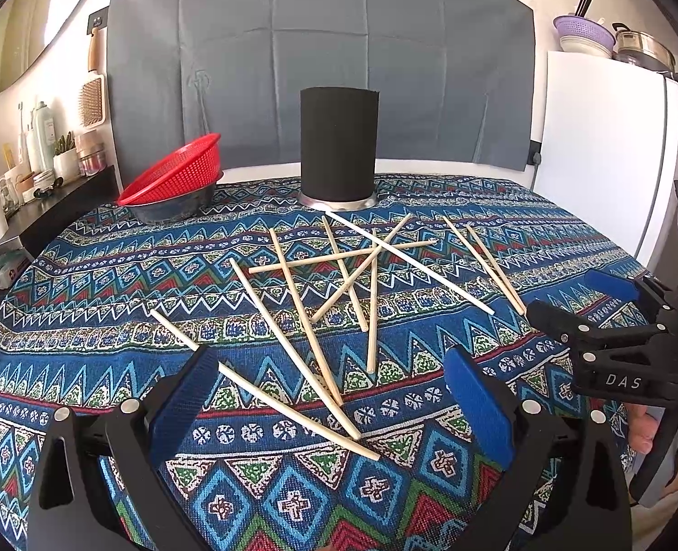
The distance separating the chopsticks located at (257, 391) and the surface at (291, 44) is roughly 0.607 metres.
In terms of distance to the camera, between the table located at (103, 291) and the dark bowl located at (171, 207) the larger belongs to the dark bowl.
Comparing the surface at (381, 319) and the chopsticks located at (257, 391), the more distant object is the surface at (381, 319).
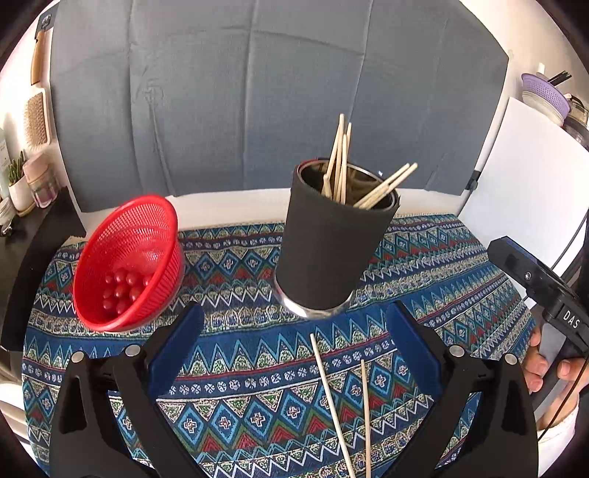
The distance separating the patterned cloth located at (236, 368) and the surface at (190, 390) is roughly 0.058 metres.
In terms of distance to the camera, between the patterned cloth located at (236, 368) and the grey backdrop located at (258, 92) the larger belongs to the grey backdrop.
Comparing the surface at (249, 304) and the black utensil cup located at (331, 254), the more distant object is the surface at (249, 304).
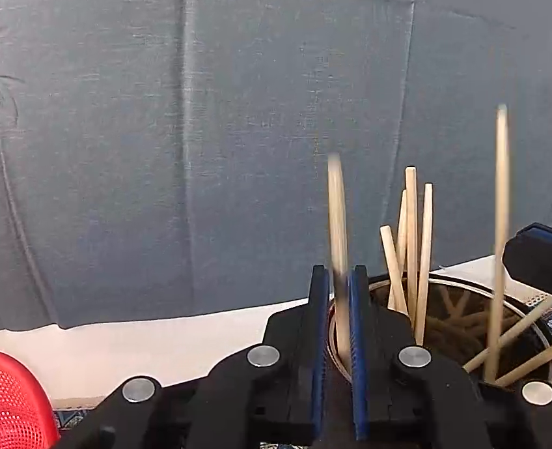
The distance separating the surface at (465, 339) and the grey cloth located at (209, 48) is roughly 0.262 metres.
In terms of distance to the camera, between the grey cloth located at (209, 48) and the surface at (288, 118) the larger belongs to the surface at (288, 118).
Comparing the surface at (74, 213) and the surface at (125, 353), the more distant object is the surface at (125, 353).
